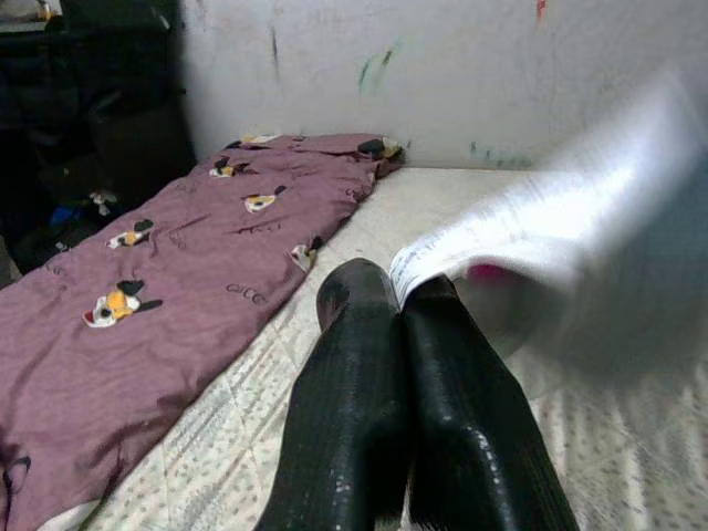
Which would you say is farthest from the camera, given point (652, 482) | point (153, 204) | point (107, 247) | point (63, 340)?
point (153, 204)

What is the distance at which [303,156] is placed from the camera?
1.249 m

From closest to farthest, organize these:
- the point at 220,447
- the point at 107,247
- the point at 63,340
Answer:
1. the point at 220,447
2. the point at 63,340
3. the point at 107,247

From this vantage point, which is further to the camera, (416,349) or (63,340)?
(63,340)

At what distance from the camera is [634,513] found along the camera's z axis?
41.4 cm

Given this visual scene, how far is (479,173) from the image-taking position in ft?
3.821

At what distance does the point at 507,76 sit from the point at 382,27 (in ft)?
1.109

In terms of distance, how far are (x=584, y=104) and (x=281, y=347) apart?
0.898m

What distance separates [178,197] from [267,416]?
0.794m

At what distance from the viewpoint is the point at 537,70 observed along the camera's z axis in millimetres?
1050

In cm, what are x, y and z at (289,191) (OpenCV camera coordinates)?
(-15.2, -17.3, 110.0)

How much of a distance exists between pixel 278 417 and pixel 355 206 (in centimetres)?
60.2

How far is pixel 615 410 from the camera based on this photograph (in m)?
0.508

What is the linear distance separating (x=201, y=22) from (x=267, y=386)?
1.156 m

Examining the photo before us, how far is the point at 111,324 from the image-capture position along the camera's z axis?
0.742 m

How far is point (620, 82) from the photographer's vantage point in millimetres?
997

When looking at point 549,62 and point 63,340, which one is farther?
point 549,62

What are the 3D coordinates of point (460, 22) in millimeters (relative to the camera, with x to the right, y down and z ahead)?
(260, -572, 1066)

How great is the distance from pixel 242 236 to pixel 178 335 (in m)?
0.309

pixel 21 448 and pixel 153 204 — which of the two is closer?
pixel 21 448

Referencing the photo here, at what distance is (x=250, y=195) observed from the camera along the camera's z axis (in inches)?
44.28

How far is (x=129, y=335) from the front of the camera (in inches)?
27.90

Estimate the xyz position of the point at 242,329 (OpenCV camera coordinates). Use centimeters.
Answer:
(-16.7, 10.2, 69.5)
